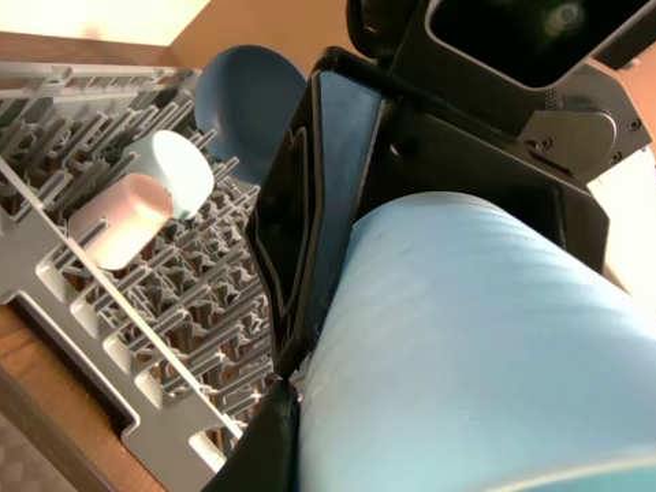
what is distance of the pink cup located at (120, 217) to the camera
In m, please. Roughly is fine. 0.41 metres.
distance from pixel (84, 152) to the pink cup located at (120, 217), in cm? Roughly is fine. 19 centimetres.
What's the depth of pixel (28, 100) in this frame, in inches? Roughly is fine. 17 inches.
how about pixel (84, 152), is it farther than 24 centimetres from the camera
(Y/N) Y.
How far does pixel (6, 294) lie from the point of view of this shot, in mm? 349 millimetres.
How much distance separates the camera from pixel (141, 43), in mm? 846 millimetres.
